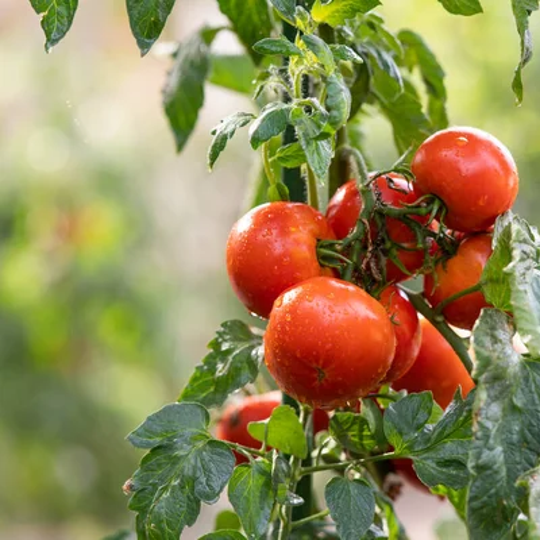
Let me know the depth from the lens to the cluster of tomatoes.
29.9 inches
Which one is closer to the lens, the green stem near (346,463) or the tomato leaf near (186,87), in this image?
the green stem
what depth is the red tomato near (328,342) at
29.5 inches
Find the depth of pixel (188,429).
30.1 inches
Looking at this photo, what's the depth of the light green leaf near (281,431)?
30.7 inches
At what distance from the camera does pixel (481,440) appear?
26.8 inches
